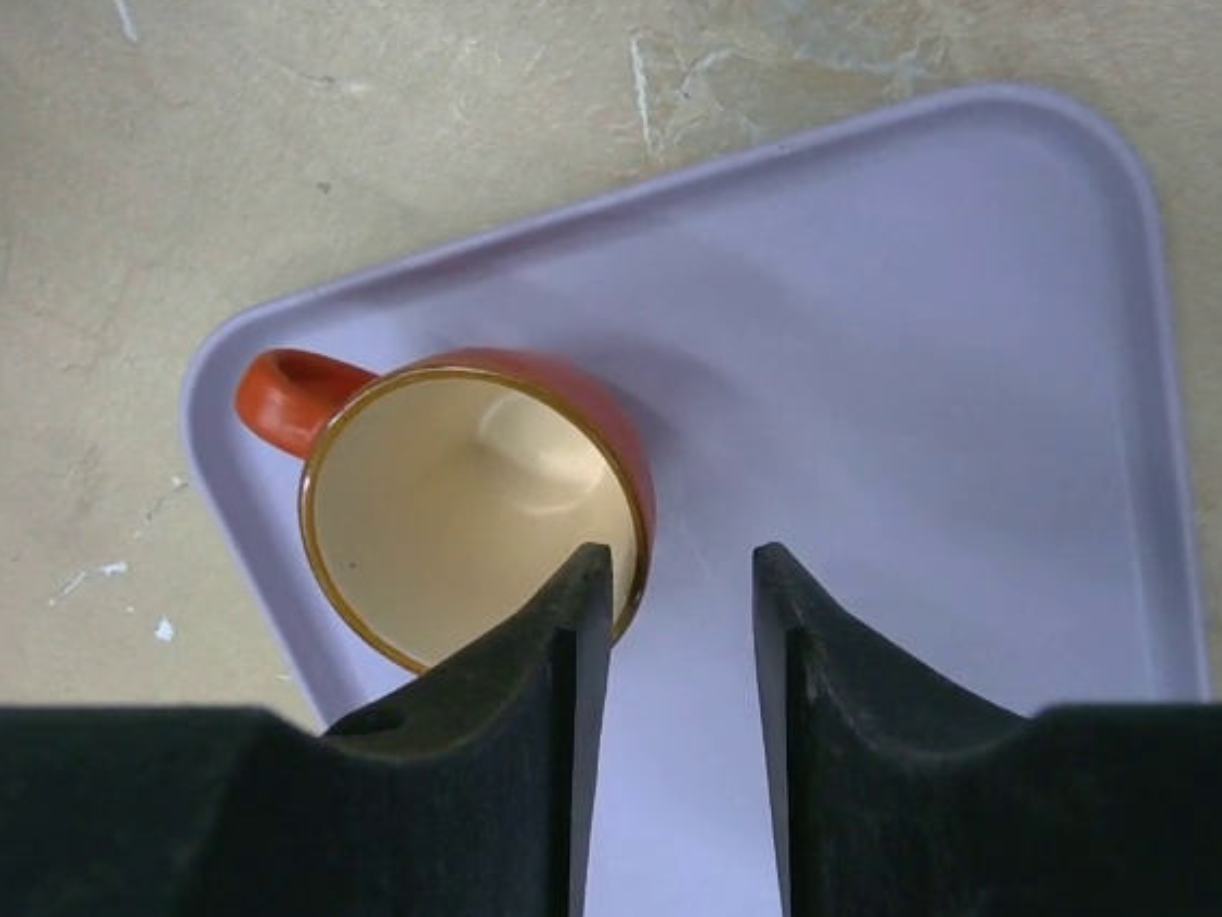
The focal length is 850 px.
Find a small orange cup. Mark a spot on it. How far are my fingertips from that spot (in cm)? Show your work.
Where the fingertips would meet: at (681, 559), depth: about 15.0 cm
Small orange cup: at (460, 469), depth: about 19.3 cm
Forward = object depth - fingertip depth = 19.3 - 15.0 = 4.3 cm
Right of the fingertips: about -5.1 cm
Down from the fingertips: about -1.6 cm
Distance = sqrt(forward^2 + right^2 + down^2) = sqrt(4.3^2 + (-5.1)^2 + (-1.6)^2) = 6.9 cm
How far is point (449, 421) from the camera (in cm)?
18.4
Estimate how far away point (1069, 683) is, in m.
0.21
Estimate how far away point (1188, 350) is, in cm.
18.4
